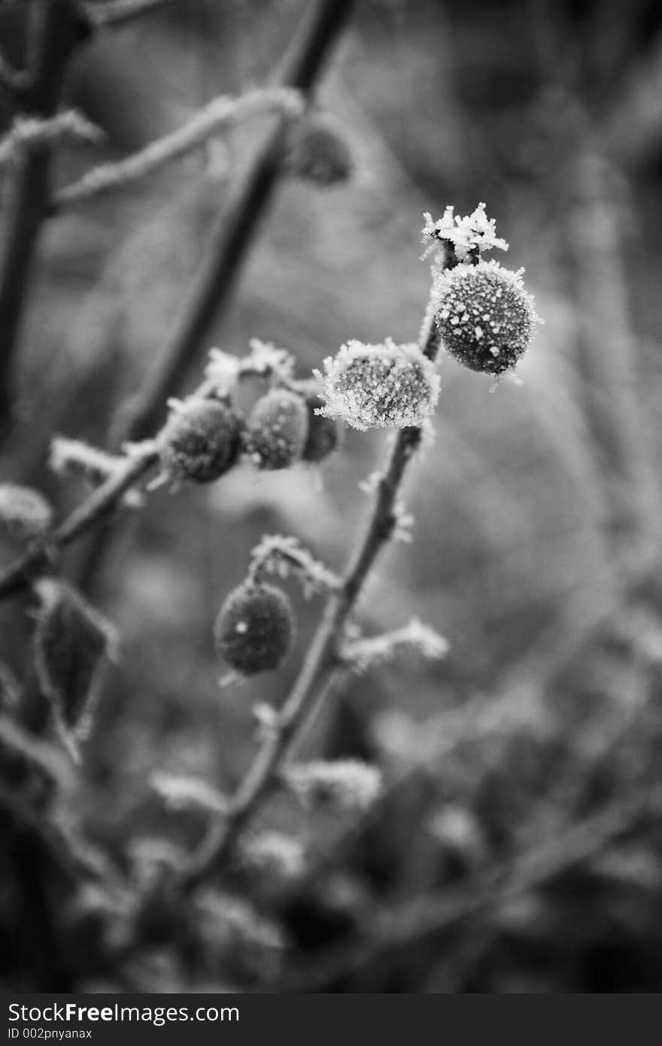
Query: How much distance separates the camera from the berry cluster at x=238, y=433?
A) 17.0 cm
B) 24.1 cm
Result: A) 17.0 cm
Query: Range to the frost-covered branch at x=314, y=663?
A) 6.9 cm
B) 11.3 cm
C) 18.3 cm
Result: C) 18.3 cm
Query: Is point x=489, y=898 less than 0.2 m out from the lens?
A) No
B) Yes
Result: A) No
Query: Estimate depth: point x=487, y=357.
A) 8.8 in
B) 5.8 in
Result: B) 5.8 in
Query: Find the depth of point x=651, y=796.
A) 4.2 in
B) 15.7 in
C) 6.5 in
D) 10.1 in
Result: D) 10.1 in
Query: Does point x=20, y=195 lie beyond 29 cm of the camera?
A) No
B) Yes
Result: A) No
